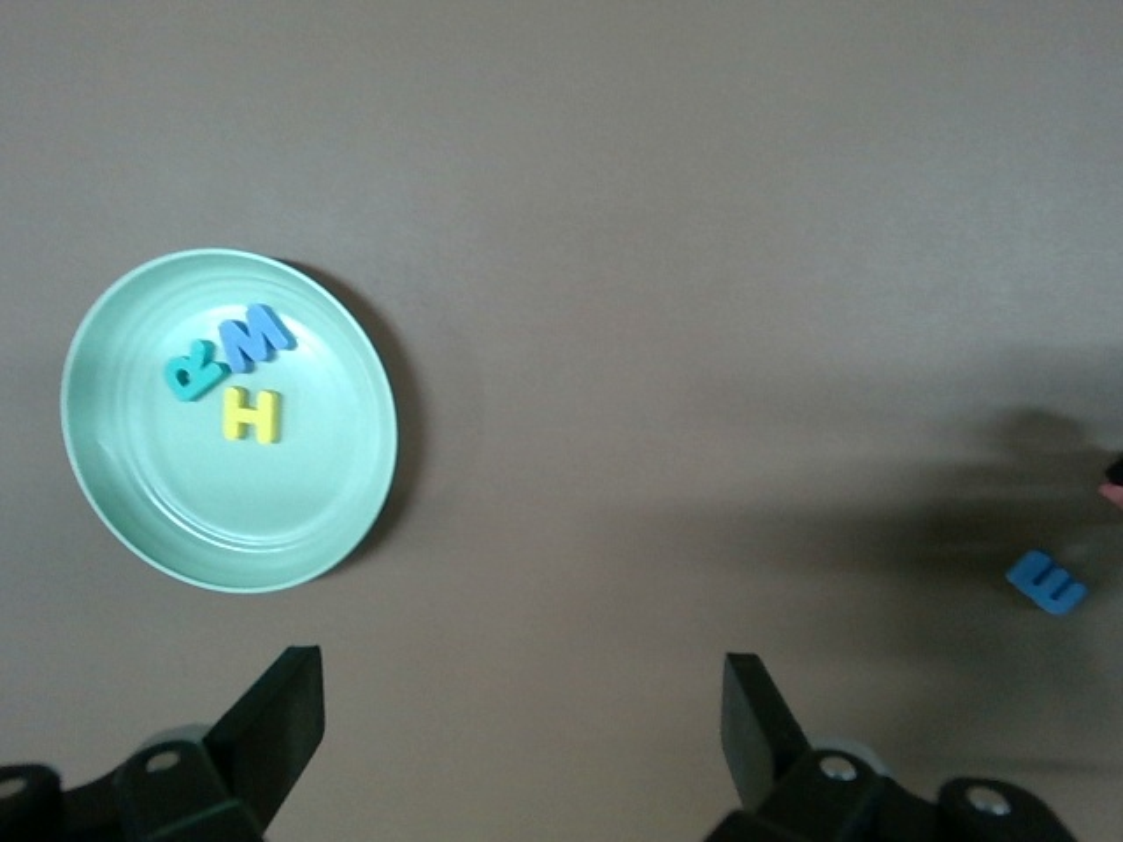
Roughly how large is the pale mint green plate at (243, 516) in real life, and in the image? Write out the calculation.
True size ≈ 19.8 cm
Edges: (228, 251), (228, 590)
Apparent size = 590 - 251 = 339 px
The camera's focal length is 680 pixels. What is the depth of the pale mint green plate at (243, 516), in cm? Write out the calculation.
Depth = focal length · true size / apparent size = 680 · 19.8 / 339 = 39.7 cm
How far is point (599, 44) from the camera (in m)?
0.364
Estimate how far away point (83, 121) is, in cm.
39.1
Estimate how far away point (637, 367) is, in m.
0.390
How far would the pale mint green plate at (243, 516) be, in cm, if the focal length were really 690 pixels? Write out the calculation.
Depth = focal length · true size / apparent size = 690 · 19.8 / 339 = 40.3 cm
